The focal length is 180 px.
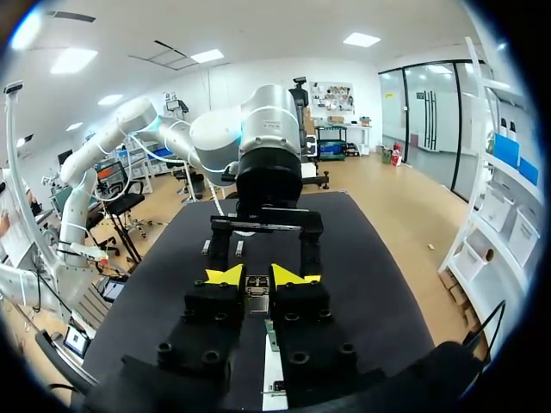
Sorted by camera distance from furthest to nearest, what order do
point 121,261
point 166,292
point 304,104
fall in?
point 304,104, point 121,261, point 166,292

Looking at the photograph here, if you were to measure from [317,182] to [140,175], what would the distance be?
13.714 feet

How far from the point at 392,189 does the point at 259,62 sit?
3.418 m

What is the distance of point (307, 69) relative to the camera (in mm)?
3018

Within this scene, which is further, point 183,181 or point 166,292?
point 183,181

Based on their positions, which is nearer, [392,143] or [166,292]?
[166,292]

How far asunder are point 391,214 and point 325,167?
170.4 cm

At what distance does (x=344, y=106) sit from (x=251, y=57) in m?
2.270

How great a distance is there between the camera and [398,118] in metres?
3.010

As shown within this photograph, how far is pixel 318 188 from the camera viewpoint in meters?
2.415

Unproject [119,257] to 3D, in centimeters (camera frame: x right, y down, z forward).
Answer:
(-164.2, 65.1, 150.0)

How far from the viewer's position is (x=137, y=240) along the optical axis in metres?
1.788

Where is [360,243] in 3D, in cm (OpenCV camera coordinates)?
(25.1, 11.2, 41.8)

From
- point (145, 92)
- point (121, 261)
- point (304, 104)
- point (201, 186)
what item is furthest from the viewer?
point (145, 92)

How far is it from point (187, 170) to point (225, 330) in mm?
2255

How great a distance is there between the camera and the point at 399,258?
3.670 ft

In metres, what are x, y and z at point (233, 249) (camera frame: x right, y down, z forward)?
(-0.080, 0.130, 0.461)

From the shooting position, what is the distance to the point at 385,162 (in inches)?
125.96

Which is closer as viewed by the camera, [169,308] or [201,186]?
[169,308]

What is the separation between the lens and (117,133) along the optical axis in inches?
16.60

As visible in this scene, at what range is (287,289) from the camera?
0.082 metres

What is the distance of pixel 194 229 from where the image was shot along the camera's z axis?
22.12 inches

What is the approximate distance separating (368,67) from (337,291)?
4.811 m
